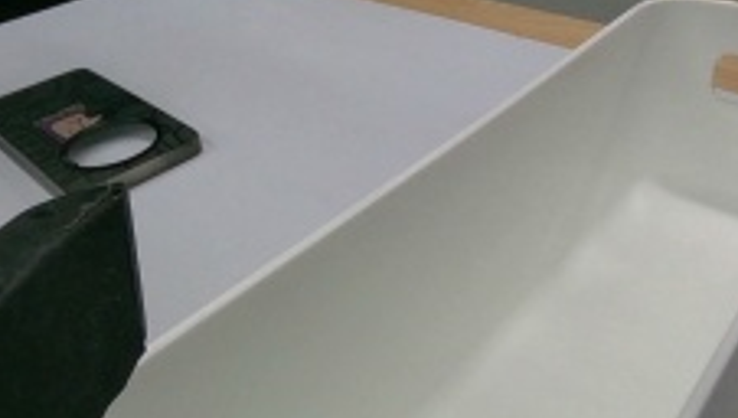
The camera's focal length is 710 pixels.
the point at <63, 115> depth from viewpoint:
44.6 cm.
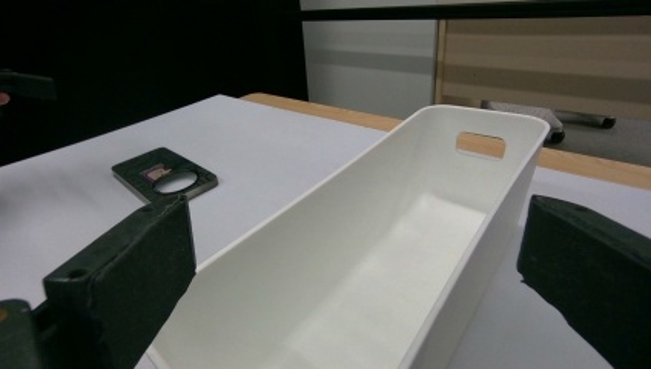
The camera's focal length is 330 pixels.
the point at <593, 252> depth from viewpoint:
6.9 cm.
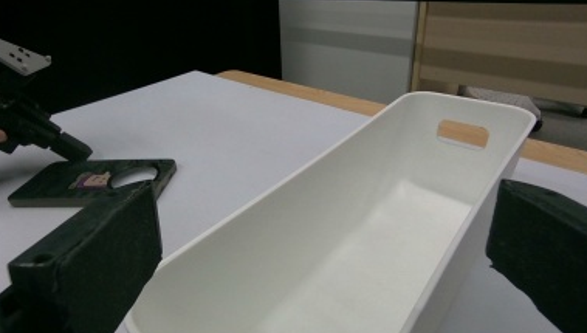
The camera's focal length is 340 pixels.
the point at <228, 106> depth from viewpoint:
55.7 cm.
